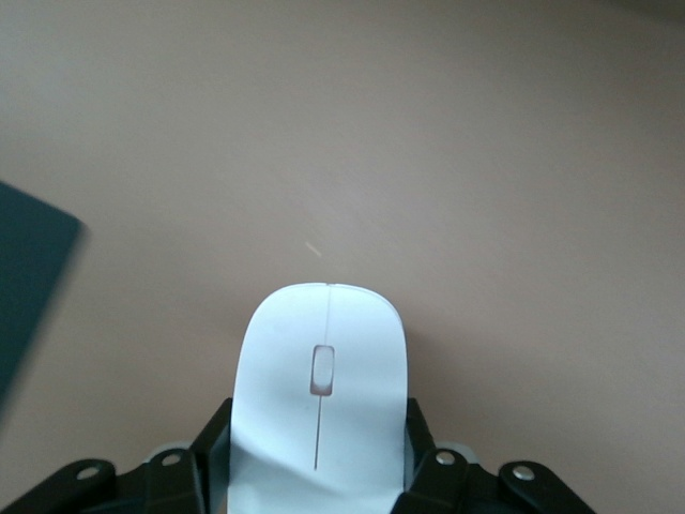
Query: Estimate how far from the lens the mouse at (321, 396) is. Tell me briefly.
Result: Around 13.6 centimetres.
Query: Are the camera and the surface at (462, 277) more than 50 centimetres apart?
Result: No
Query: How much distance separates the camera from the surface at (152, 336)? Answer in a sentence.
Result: Its depth is about 29.6 centimetres.
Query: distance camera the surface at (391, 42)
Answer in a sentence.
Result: I'd say 28.4 centimetres.
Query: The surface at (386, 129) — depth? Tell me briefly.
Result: Approximately 28.4 centimetres.
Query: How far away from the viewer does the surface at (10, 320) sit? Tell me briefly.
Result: Roughly 30.2 centimetres.
